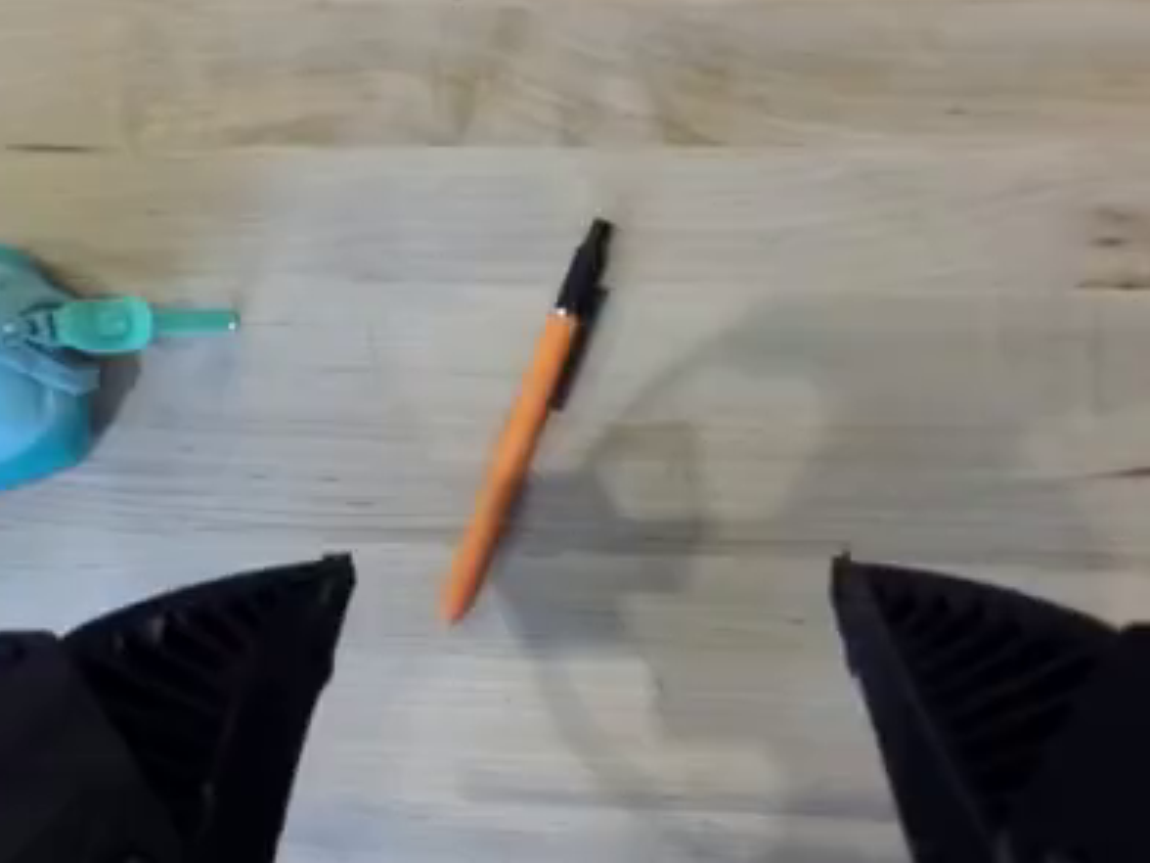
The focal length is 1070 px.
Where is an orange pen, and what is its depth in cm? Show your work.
Pixel: (579, 300)
Edge pixels: (448, 621), (609, 227)
Size in the image = √((609 - 448)² + (621 - 227)²) = 426 px
Real size ≈ 14.4 cm
Distance = focal length × real size / size in the image = 1070 × 14.4 / 426 = 36.2 cm
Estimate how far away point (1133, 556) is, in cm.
35.0
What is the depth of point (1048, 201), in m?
0.346
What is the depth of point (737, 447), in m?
0.361
